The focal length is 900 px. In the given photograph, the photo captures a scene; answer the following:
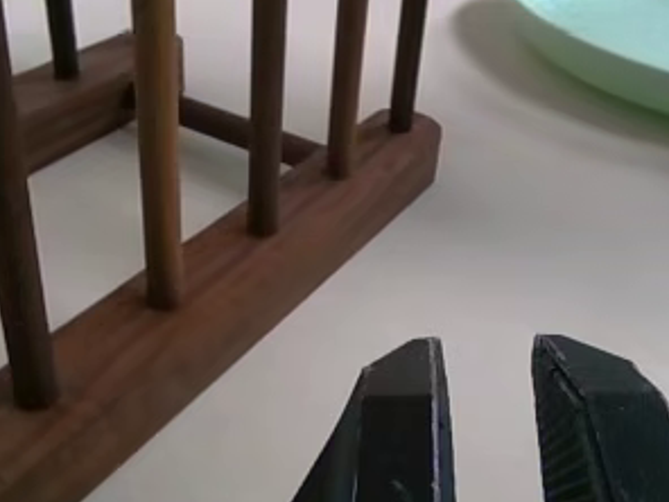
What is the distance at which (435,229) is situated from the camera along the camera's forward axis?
27.9 centimetres

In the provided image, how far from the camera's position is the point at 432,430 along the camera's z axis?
7.6 cm

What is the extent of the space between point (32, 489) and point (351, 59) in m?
0.132

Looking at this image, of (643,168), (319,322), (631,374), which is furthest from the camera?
(643,168)

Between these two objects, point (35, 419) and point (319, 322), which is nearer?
point (35, 419)

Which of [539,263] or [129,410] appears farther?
[539,263]

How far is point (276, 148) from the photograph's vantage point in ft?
0.722

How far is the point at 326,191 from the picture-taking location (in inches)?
9.96

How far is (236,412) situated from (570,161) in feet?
0.581

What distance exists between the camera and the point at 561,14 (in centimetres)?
44.0

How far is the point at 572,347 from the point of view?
8.8 cm

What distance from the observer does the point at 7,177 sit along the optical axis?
148 millimetres

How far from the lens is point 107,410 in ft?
0.579

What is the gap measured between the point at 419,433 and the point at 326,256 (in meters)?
0.167

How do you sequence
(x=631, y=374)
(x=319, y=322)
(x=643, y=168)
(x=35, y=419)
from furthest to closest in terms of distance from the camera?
(x=643, y=168) → (x=319, y=322) → (x=35, y=419) → (x=631, y=374)

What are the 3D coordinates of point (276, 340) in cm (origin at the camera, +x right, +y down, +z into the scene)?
(-1.4, 2.3, 22.8)

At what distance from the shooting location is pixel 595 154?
334 mm

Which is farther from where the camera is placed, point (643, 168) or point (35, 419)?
point (643, 168)

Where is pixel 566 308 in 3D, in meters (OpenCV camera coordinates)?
(0.067, 0.017, 0.253)

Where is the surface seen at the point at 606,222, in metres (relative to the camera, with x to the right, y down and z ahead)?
(0.092, -0.009, 0.295)

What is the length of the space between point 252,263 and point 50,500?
0.074 meters

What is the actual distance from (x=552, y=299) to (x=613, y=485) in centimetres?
19.3

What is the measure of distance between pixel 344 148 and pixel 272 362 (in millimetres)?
68
